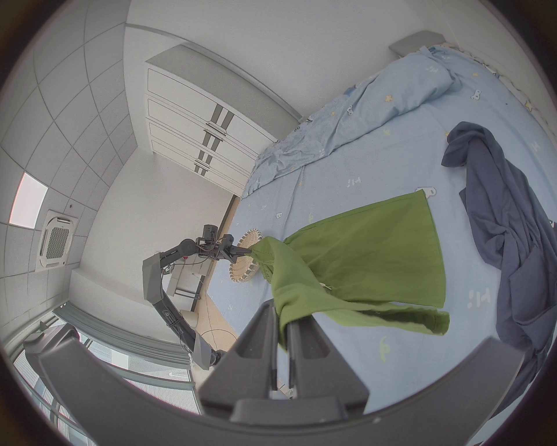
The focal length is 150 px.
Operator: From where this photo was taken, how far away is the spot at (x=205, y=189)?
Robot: 3170 millimeters.
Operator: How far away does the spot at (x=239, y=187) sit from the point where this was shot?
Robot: 2407 millimeters.
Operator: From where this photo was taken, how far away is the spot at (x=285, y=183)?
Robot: 862 millimeters.
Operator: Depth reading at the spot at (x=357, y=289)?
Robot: 295 millimeters.
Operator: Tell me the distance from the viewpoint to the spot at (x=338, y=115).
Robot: 574 millimeters.
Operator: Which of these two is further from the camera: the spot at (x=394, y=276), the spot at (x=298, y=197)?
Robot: The spot at (x=298, y=197).
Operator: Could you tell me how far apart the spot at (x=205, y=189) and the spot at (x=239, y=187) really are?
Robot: 1270 millimeters.
